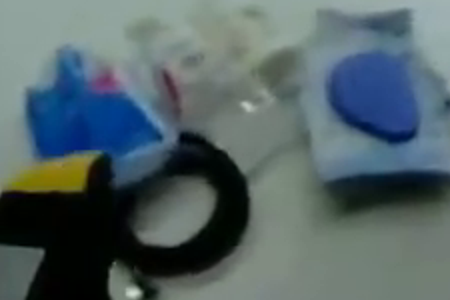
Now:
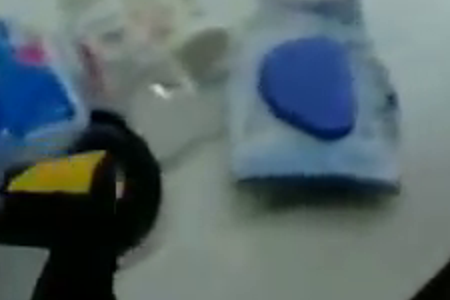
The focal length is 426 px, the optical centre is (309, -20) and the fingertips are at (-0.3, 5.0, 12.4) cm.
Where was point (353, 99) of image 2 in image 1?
[415, 104]
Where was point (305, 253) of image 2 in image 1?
[384, 245]
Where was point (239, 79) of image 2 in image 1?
[310, 92]
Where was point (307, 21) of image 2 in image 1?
[365, 36]
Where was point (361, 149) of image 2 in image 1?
[428, 147]
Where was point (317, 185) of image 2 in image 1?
[392, 182]
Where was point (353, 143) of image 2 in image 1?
[419, 143]
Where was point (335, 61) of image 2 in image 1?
[395, 71]
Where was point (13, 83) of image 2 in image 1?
[95, 110]
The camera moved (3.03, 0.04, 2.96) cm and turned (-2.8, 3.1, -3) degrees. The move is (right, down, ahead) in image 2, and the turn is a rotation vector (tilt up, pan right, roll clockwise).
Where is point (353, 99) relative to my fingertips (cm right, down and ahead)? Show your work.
In image 1: (415, 104)
Lens distortion: too large to triangulate
Depth ≈ 31.6 cm
Right of the camera ≈ 3.4 cm
Down from the camera ≈ 9.0 cm
Offset = (right, down, depth) - fingertips = (3.4, 9.0, 31.6) - (-0.3, 5.0, 12.4) = (3.7, 4.0, 19.2) cm
Would closing now pinch that exact spot? no
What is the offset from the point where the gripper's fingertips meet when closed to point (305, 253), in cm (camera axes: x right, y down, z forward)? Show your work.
In image 1: (384, 245)
Lens distortion: too large to triangulate
Depth ≈ 21.6 cm
Right of the camera ≈ -0.2 cm
Down from the camera ≈ 16.2 cm
Offset = (right, down, depth) - fingertips = (-0.2, 16.2, 21.6) - (-0.3, 5.0, 12.4) = (0.1, 11.2, 9.2) cm
Would closing now pinch that exact spot? no
